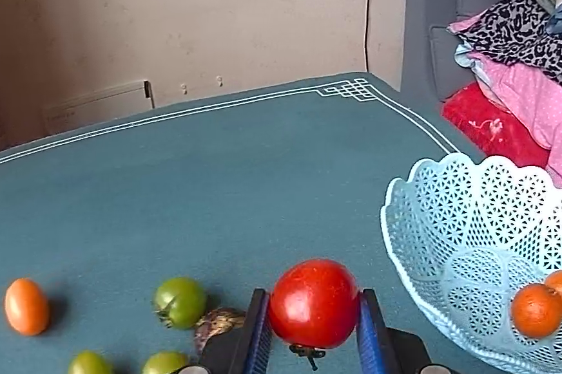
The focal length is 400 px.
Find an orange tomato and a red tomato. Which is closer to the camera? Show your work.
Orange tomato: pixel (26, 308), depth ≈ 22.0 cm
Red tomato: pixel (313, 305), depth ≈ 10.7 cm
Depths: 10.7 < 22.0
Closer: red tomato
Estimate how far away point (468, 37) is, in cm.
140.1
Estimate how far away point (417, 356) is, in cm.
9.0
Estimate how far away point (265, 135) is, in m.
0.458
